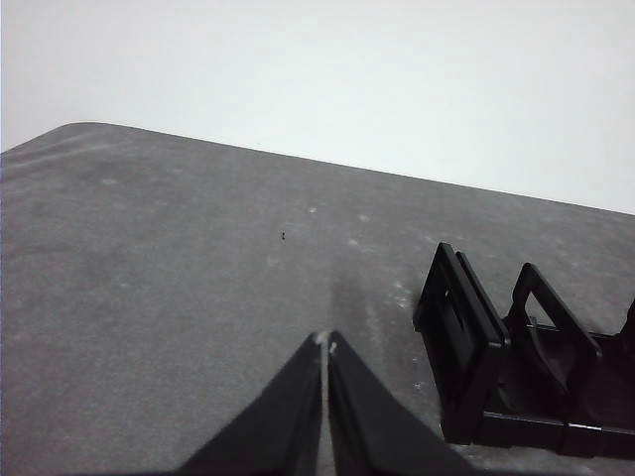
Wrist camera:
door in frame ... 0
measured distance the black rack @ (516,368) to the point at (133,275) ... 30.9 cm
